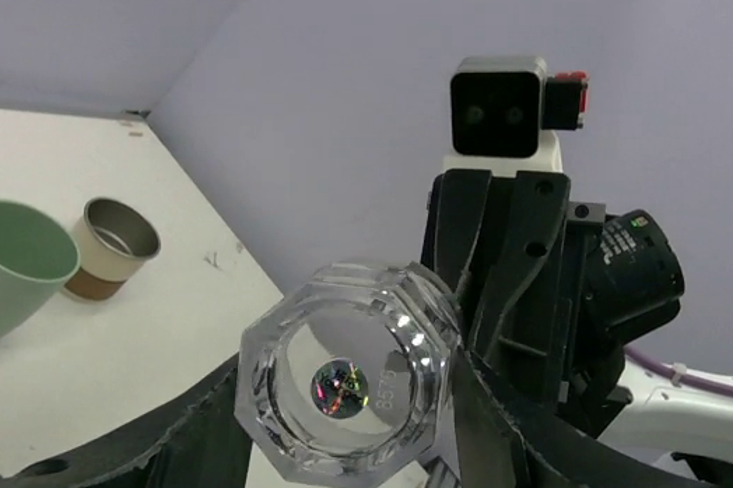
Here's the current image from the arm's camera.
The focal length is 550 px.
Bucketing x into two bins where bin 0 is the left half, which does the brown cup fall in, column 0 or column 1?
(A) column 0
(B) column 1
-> A
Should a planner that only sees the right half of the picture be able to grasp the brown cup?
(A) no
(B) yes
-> A
